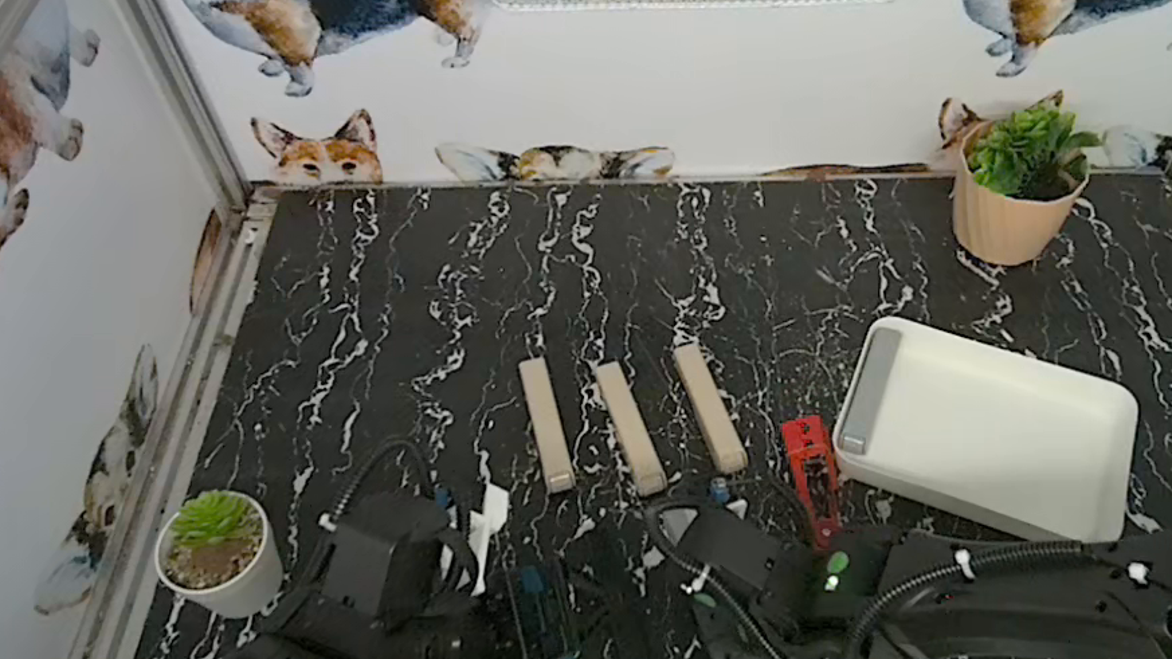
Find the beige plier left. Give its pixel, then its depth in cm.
(553, 436), 98.3 cm
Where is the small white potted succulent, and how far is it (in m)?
(219, 552), 0.848 m
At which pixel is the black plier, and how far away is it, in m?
(631, 634), 0.885 m
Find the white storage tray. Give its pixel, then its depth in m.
(1026, 446), 1.023 m
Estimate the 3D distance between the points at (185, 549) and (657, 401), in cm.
45.1
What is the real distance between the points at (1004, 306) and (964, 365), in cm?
12.7
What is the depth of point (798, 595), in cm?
66.1
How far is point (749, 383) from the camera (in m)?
1.055
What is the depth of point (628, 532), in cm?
94.9
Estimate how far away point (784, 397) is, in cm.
104.2
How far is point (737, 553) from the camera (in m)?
0.659
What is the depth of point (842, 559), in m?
0.631
